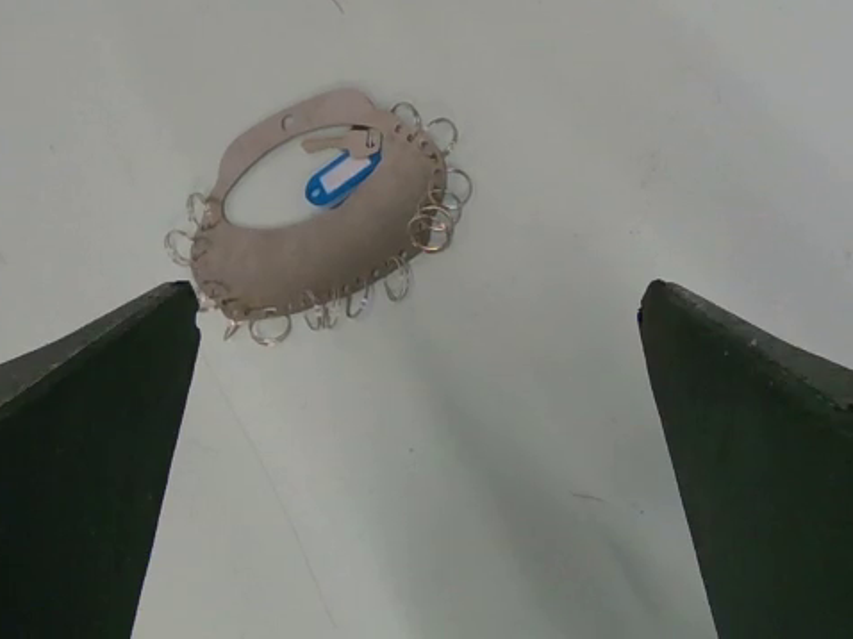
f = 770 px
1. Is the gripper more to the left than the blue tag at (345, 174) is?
no
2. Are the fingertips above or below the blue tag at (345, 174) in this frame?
The fingertips appear below the blue tag at (345, 174) in the frame.
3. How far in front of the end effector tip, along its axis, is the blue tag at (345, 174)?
Still 21.1 centimeters.
